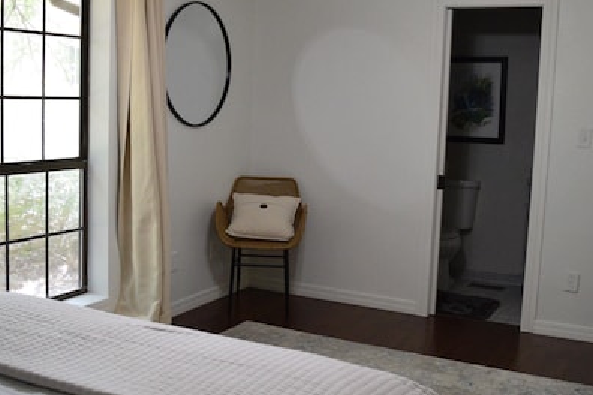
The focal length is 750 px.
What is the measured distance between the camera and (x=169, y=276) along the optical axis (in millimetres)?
4449

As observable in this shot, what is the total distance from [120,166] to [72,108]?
0.40m

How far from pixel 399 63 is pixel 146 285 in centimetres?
215

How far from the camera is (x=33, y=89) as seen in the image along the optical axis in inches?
147

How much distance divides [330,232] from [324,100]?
92 centimetres

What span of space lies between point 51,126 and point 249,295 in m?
2.01

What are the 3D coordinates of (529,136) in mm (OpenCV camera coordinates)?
(1809, -472, 5860)

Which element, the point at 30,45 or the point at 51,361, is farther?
the point at 30,45

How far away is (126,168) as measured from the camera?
410 cm

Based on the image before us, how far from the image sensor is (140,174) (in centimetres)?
406

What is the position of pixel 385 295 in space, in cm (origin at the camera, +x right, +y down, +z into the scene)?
(60, 66, 510)

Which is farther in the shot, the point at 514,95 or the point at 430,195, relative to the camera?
the point at 514,95

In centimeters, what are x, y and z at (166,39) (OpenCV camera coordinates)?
(-77, -93, 440)

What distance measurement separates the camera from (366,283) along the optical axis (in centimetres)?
516

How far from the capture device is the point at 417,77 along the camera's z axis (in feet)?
15.9

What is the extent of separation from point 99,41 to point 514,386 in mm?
2789

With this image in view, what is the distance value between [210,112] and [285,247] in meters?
1.02

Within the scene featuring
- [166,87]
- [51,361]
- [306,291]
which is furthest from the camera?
[306,291]

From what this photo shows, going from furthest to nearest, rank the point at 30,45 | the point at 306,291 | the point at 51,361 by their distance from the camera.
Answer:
the point at 306,291 → the point at 30,45 → the point at 51,361

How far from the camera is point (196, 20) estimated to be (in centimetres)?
468

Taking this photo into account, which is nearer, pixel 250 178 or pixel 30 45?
pixel 30 45

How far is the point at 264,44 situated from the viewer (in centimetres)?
531

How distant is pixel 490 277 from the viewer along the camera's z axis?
605cm
